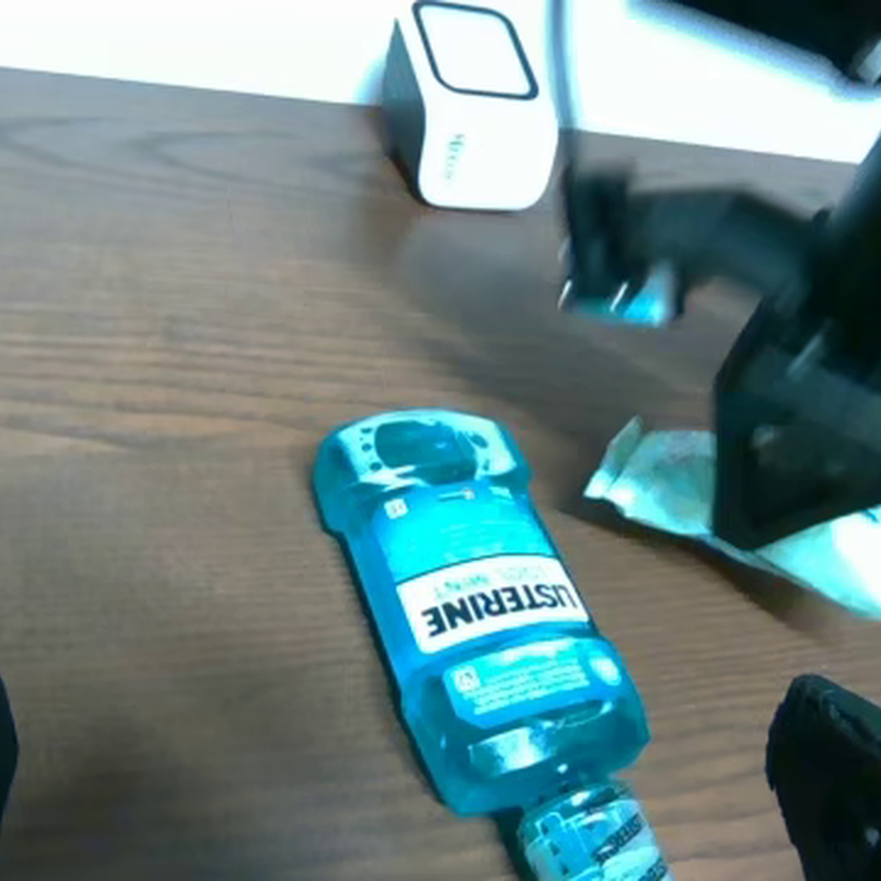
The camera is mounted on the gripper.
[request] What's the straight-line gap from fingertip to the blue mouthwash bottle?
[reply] The fingertips are 12.7 cm from the blue mouthwash bottle.
